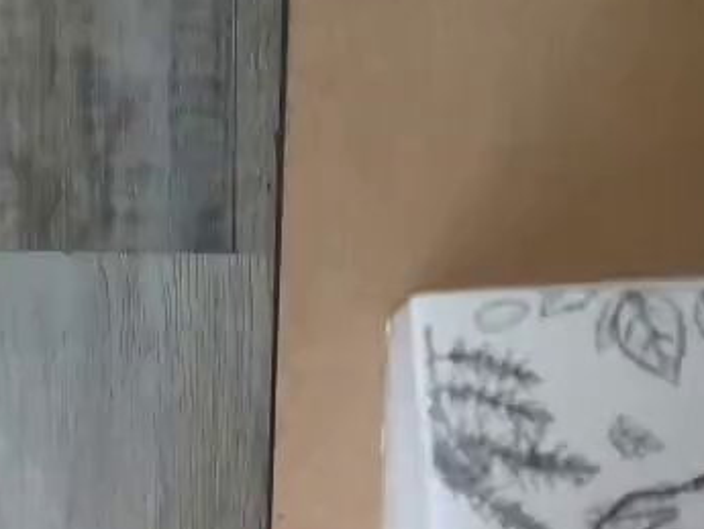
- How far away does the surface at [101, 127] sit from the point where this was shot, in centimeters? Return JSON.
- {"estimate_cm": 38.1}
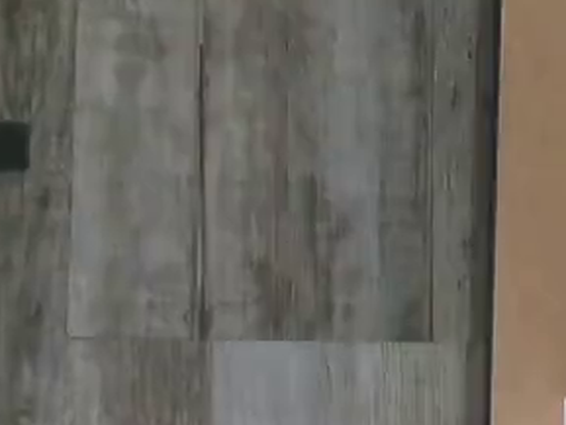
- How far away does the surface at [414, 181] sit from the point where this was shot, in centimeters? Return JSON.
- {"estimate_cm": 44.8}
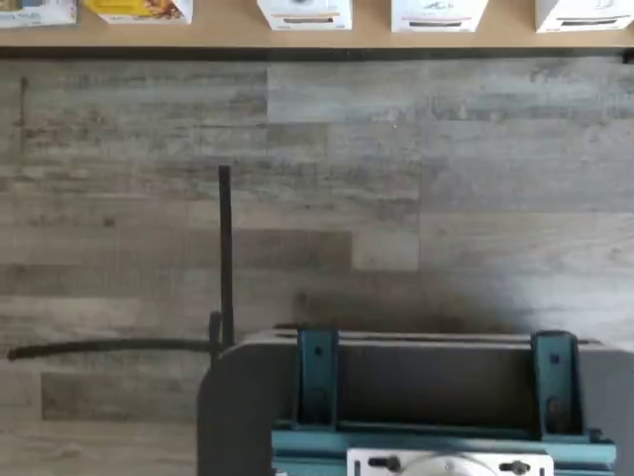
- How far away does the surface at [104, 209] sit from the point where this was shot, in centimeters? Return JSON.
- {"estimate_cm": 100.2}
